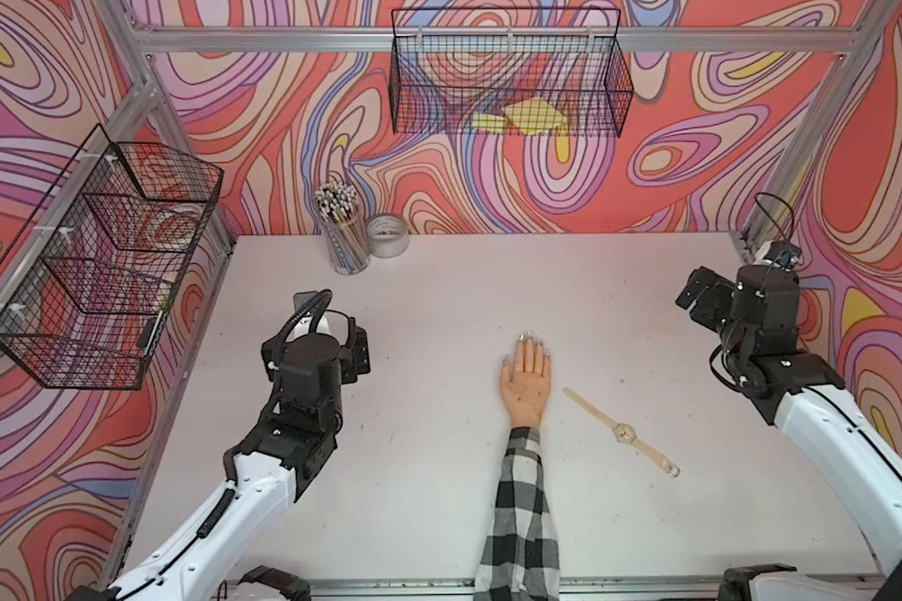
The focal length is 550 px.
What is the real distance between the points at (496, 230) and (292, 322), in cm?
74.6
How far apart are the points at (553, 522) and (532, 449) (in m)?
0.113
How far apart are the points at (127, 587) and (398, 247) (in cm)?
83.2
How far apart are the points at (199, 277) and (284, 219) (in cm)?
21.7
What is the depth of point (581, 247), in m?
1.219
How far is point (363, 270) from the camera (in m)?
1.164
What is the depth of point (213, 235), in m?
1.216
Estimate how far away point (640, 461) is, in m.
0.913
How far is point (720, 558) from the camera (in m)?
0.819
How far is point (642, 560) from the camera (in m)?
0.808
